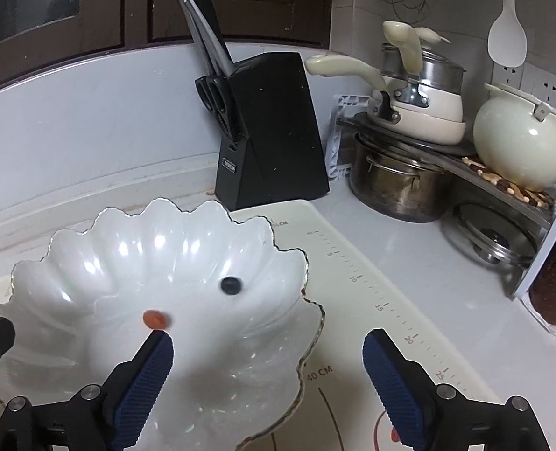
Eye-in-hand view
**Of point (300,64) and point (207,158), which lies nearer to the camera?**
point (300,64)

**Tell me how far into the scene point (317,416) sits, measured from the camera. (in millimeters) Number only.**
183

**I want to know how far point (377,350) is from the camera. (in millimeters) Number only.**
91

**So how far is point (317,416) from point (300,64), in millimeters? Number only.**
388

**how far is point (377,350) from point (281,253) in real life
(in millimeters) Number only.**
163

**What is the depth value of point (281,253), in millimeters? Number only.**
249

**What distance separates point (319,207) from the camera, in millimeters? Number only.**
460

